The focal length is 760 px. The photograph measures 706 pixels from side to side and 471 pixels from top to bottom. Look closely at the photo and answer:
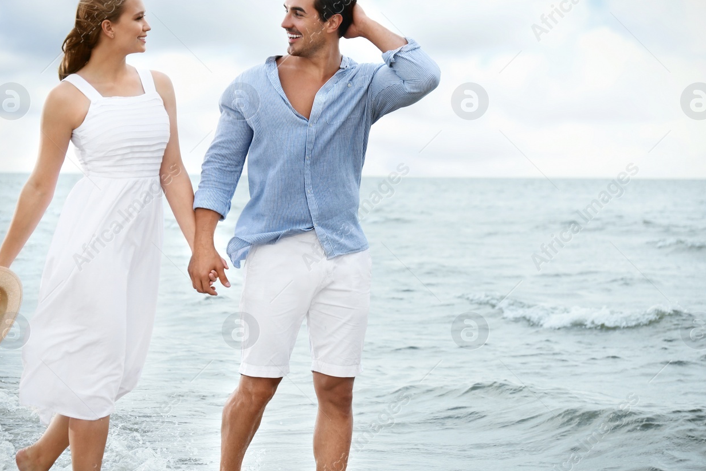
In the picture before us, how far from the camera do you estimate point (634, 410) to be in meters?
5.59

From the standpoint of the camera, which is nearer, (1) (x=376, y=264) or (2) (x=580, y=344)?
(2) (x=580, y=344)

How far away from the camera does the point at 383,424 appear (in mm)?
5397

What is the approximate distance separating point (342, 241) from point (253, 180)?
43 cm

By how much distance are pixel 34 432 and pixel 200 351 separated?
318 cm

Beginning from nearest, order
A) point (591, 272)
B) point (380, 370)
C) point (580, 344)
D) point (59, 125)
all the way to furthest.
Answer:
point (59, 125) < point (380, 370) < point (580, 344) < point (591, 272)

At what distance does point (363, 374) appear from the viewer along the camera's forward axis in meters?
6.90

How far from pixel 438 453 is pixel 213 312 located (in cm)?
556

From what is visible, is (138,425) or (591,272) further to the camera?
(591,272)

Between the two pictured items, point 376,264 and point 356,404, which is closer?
point 356,404

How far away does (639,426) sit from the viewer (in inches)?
205

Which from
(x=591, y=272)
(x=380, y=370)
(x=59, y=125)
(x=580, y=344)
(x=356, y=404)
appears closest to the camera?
(x=59, y=125)

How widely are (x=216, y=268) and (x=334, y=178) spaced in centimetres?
57

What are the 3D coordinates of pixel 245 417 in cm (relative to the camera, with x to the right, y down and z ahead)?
(-42, 71, 302)

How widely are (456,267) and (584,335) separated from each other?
6528mm

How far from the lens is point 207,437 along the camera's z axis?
15.6 feet

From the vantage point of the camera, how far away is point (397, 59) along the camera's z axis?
2921mm

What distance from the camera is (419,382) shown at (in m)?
6.59

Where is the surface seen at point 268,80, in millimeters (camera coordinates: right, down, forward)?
(-329, -603, 2966)

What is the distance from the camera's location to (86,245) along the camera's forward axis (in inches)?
108

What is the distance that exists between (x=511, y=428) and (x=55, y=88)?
3895mm

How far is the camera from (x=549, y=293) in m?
12.2

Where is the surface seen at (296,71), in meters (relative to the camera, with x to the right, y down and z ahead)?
(-0.23, -0.65, 3.04)
